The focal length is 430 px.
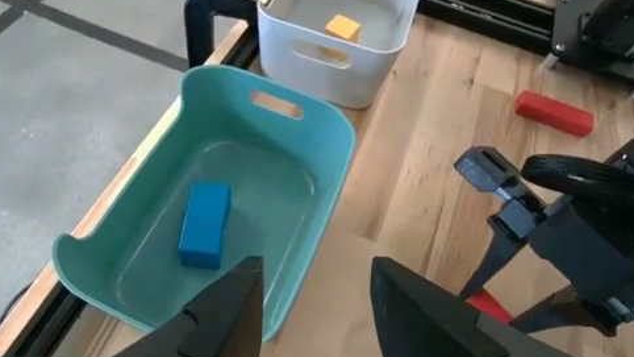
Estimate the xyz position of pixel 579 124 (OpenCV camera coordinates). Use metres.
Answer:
(0.269, -0.055, 0.460)

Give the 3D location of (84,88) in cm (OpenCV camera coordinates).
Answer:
(-81.9, -31.5, 145.7)

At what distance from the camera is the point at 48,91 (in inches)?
56.09

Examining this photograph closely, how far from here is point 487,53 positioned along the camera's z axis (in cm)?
52.5

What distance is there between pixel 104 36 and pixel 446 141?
5.238 feet

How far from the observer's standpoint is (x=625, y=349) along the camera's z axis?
34.2 cm

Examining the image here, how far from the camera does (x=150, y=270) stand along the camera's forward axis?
310mm

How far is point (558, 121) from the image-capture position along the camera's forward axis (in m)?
0.465

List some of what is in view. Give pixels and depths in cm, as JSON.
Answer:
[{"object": "blue block", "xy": [204, 221], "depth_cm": 30.8}]

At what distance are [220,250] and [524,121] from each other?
0.351m

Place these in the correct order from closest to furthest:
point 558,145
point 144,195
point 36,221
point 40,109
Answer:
1. point 144,195
2. point 558,145
3. point 36,221
4. point 40,109

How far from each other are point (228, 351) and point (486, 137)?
1.419 ft

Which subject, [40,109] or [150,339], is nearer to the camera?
[150,339]

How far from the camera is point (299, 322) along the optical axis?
0.313 m

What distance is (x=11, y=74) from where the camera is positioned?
1.436 m

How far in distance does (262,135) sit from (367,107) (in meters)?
0.128

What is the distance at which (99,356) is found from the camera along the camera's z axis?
27.6 cm

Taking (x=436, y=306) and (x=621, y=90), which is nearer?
(x=436, y=306)
